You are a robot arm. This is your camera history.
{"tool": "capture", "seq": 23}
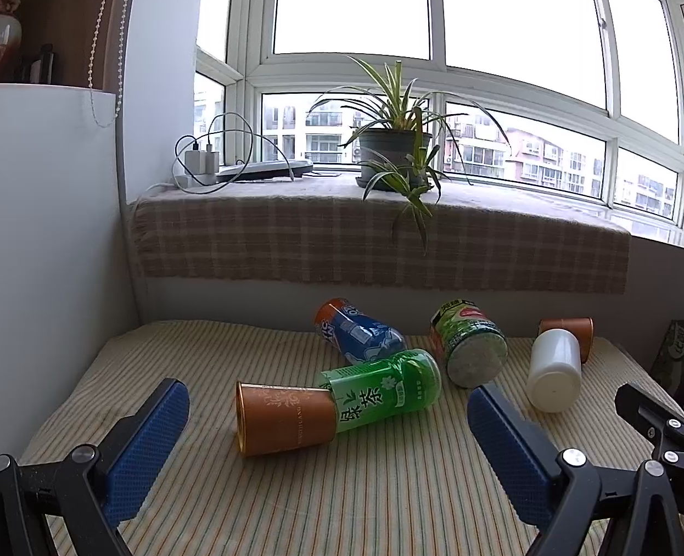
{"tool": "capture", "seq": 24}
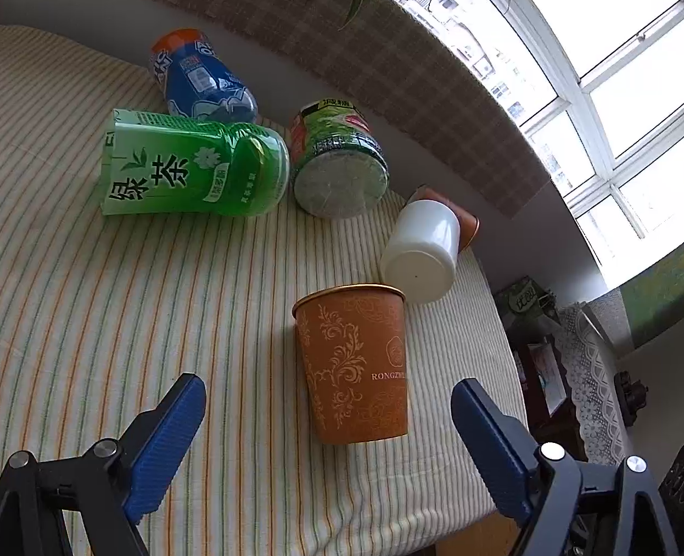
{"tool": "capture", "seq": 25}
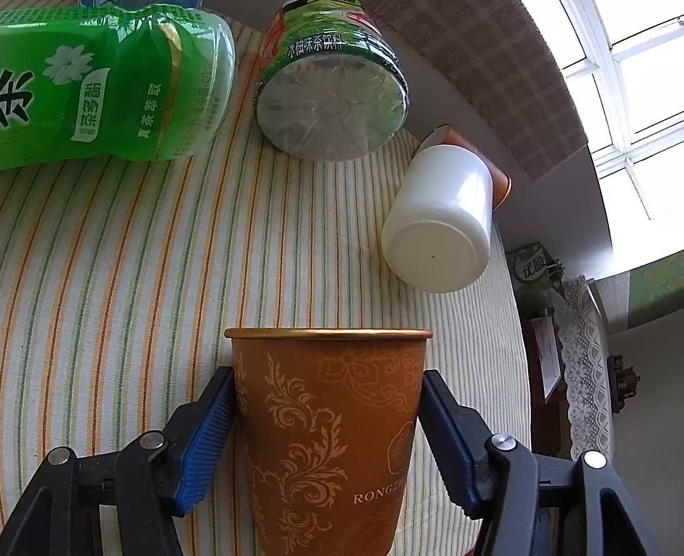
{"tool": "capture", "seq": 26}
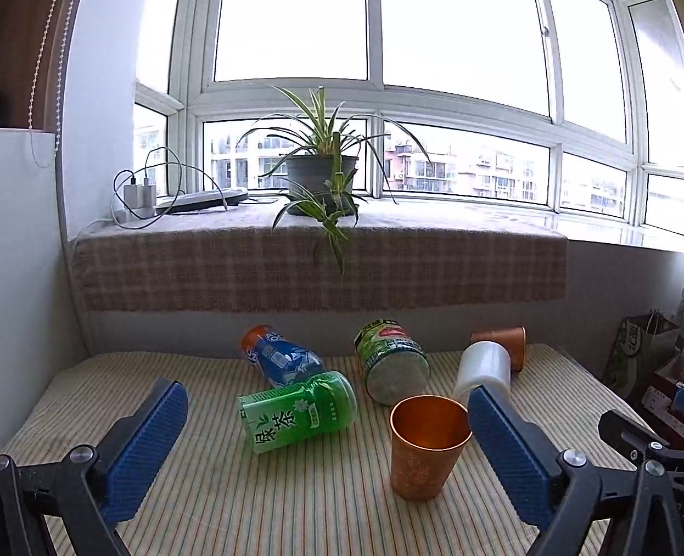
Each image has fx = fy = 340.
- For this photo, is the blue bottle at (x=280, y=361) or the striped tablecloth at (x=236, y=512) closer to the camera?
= striped tablecloth
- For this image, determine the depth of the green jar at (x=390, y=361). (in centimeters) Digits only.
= 39.0
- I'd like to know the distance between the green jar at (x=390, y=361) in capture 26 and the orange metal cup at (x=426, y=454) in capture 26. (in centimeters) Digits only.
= 16.1
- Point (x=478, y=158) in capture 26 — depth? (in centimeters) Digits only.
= 133.2
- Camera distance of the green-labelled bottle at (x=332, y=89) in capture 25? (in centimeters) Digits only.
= 15.3
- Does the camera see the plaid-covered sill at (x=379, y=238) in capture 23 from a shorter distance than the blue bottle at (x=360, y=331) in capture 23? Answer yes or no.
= no
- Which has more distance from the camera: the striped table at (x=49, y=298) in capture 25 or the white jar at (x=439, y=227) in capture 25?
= white jar
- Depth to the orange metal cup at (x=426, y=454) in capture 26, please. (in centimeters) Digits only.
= 23.4
